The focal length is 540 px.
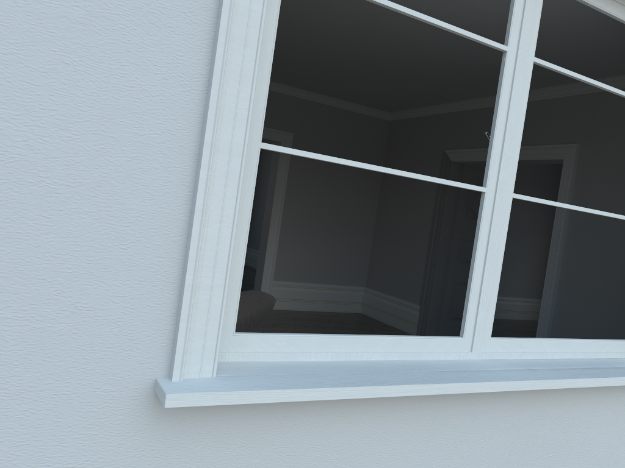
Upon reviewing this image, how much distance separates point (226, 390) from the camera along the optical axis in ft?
4.69

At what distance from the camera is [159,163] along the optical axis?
140 centimetres

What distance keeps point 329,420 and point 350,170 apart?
5.60m

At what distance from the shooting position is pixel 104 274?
4.48ft

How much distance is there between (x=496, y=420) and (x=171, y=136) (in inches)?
63.4

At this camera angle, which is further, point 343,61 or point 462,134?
point 462,134

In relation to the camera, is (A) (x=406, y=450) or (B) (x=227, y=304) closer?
(B) (x=227, y=304)

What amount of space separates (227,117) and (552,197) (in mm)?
8658

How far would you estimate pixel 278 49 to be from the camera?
16.6 ft

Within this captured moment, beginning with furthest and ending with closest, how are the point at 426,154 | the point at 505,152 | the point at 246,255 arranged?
1. the point at 246,255
2. the point at 426,154
3. the point at 505,152

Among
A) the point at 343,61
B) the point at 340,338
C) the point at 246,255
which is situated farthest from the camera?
the point at 246,255

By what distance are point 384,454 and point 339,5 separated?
3.06m

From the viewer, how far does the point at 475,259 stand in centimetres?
215

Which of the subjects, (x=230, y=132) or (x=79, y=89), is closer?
(x=79, y=89)

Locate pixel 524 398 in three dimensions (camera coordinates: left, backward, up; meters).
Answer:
(-0.85, -2.16, -0.67)

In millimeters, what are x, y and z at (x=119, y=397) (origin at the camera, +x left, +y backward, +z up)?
(504, -1412, -437)

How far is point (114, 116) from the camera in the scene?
52.7 inches

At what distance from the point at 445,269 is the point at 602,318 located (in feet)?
6.72

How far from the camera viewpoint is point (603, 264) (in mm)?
4473

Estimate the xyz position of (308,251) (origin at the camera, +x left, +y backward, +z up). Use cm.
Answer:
(5, -695, -28)

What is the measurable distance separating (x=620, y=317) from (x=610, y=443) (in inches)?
84.9

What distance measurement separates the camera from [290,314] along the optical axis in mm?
6579

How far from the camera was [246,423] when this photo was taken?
159 cm
